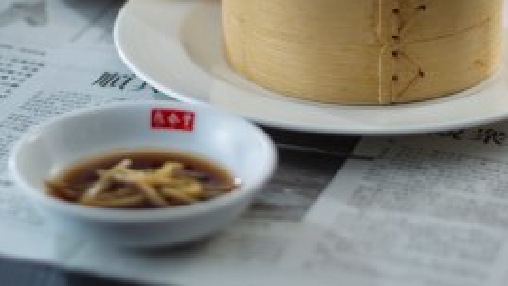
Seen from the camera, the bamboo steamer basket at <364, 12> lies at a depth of 99.8 cm.
